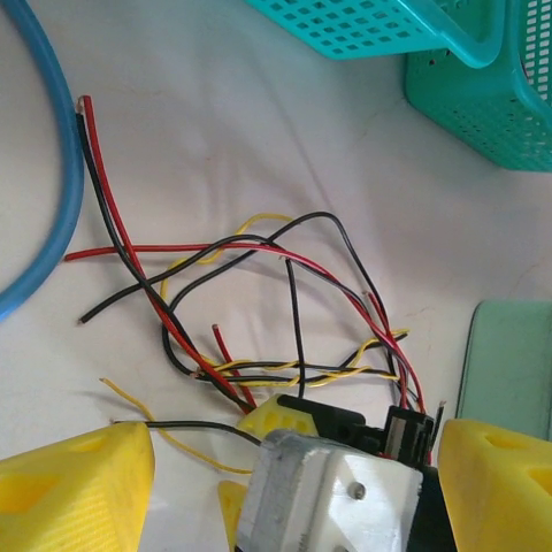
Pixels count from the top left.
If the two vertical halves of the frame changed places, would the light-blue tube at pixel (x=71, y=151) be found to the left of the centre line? No
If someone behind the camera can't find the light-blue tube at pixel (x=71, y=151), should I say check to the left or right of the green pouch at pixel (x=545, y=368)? Left
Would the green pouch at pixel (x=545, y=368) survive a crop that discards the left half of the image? Yes
